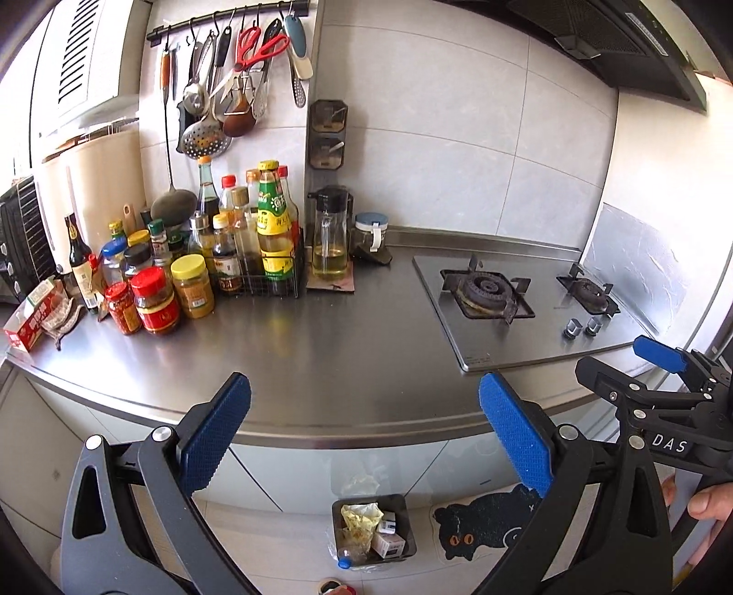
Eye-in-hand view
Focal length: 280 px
Question: The yellow wrapper seen at <359, 513> is how far from the camera? Use a full sentence.
Answer: Seen from the camera, the yellow wrapper seen at <359, 513> lies at a depth of 0.587 meters.

Question: Quick one: depth of the steel counter seen at <344, 356>? Use a full sentence.
Answer: The depth at the steel counter seen at <344, 356> is 0.443 meters.

Question: Measure the gas hob seen at <527, 302> to the surface at <243, 480>, straight line. Use a full sentence.
Answer: The segment joining the gas hob seen at <527, 302> and the surface at <243, 480> has a length of 0.794 meters.

Question: The surface at <528, 106> or the surface at <592, 338>, which one's closer? Use a full sentence.
Answer: Between the surface at <592, 338> and the surface at <528, 106>, the one that comes first in depth is the surface at <592, 338>.

Question: What's the range from the camera to the gas hob seen at <527, 302>? Use a full sentence.
Answer: Relative to the camera, the gas hob seen at <527, 302> sits at a depth of 0.606 meters.

